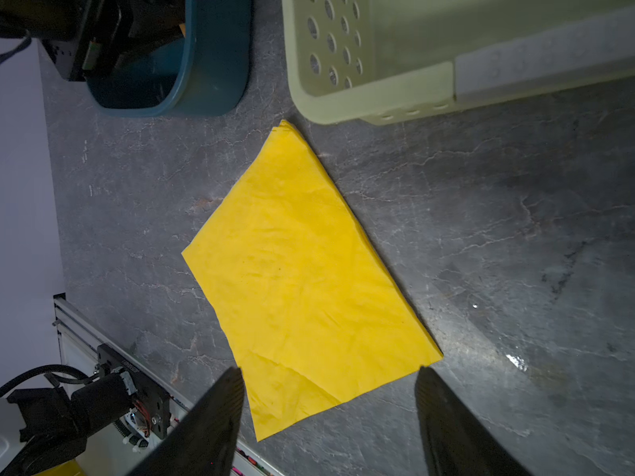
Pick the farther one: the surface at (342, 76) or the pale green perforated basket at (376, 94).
surface at (342, 76)
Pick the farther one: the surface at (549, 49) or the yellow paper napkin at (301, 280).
yellow paper napkin at (301, 280)
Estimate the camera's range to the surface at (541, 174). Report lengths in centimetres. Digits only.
13.7
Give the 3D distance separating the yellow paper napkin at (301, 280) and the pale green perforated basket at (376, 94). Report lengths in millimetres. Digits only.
162
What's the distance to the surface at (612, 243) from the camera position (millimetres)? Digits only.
127
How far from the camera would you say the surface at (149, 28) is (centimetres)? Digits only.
21.0
